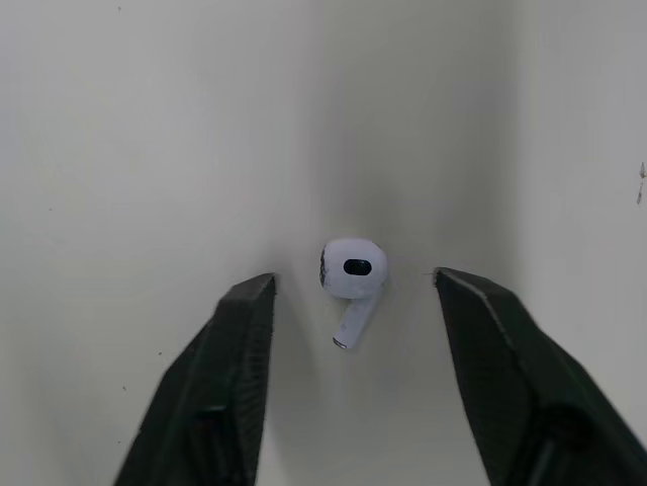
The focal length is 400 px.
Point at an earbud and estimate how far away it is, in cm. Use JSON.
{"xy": [354, 272], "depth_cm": 9.8}
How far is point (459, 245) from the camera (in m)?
0.102
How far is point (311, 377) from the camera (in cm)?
10.6
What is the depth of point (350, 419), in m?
0.108
